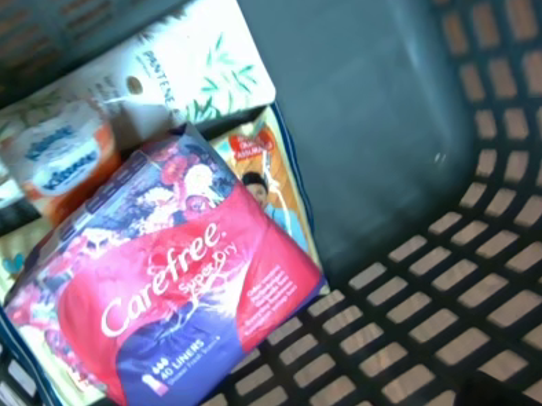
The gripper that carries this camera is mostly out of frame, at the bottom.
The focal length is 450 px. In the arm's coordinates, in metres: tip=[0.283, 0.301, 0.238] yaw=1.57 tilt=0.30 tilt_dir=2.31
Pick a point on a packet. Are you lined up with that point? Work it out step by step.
Packet: pixel (168, 277)
Going straight down, the gripper lands at: (149, 238)
Gap right in the picture: about 0.009 m
Gap up in the picture: about -0.019 m
Picture right, in the arm's axes = (cos(yaw), sin(yaw)) = (cos(1.57), sin(1.57)) = (0.001, 1.000)
Picture up, in the arm's axes = (-sin(yaw), cos(yaw)) = (-1.000, 0.001)
Move = gap right * picture right + gap up * picture up = 0.009 * (0.001, 1.000) + (-0.019) * (-1.000, 0.001) = (0.019, 0.009) m
New position = tip + move = (0.283, 0.301) + (0.019, 0.009) = (0.302, 0.310) m
Distance to move = sqrt(0.019^2 + 0.009^2) = 0.021 m
Lined up (within 0.02 m)? 0.021 >= 0.02, so no
